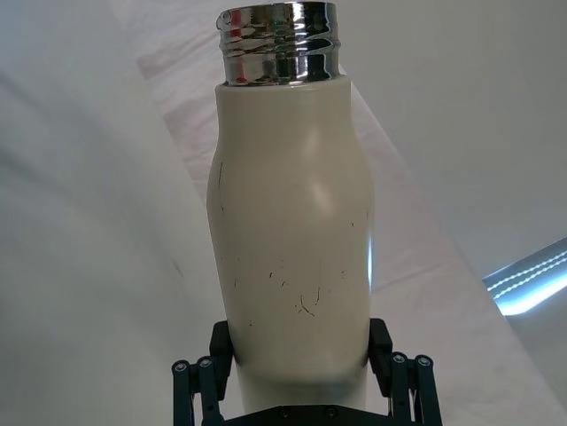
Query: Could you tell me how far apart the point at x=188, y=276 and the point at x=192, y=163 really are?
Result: 304 millimeters
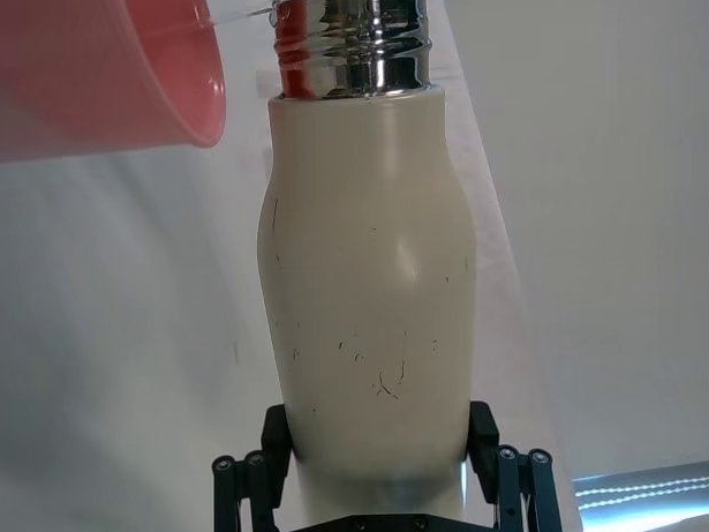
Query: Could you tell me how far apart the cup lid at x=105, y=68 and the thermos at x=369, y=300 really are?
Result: 77 millimeters
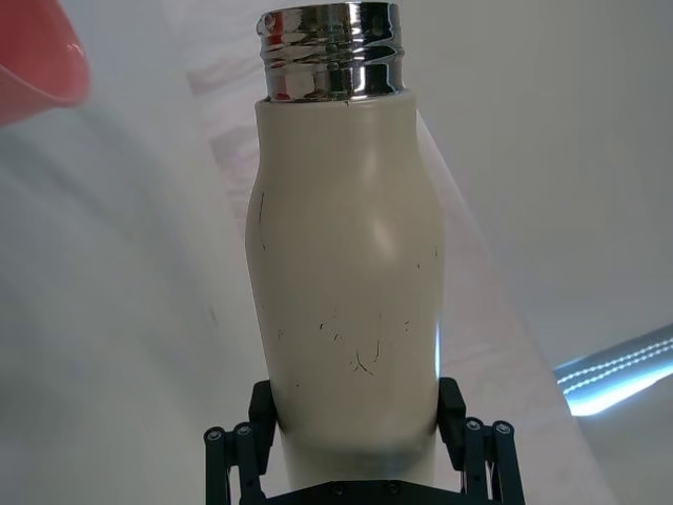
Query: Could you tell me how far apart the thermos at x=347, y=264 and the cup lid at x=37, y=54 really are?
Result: 128 millimeters
